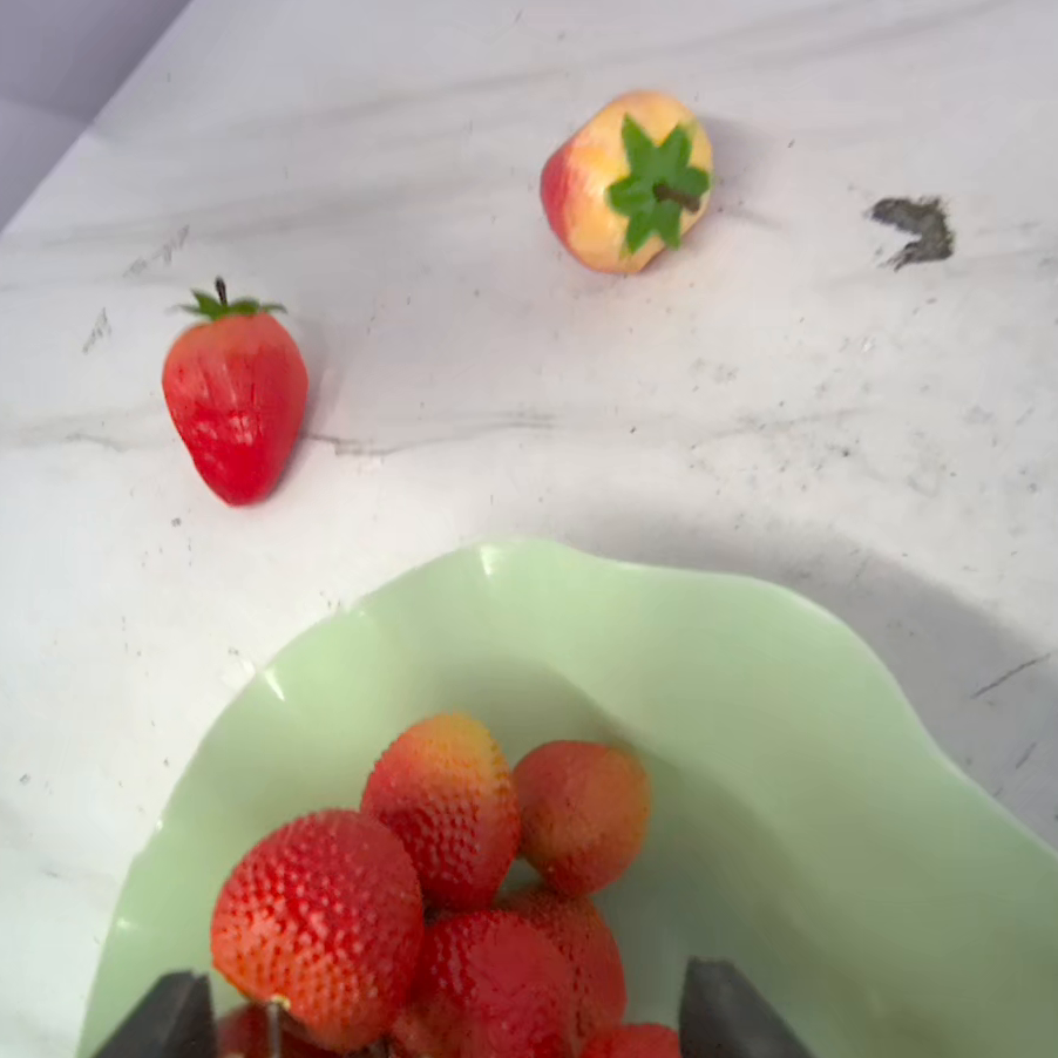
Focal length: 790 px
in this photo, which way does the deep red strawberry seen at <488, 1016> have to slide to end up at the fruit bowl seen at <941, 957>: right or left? right
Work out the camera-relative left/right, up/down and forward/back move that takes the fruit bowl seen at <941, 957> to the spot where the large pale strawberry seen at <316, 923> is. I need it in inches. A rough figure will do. left 5, then up 1, then back 1
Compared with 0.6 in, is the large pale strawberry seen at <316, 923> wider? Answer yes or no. yes
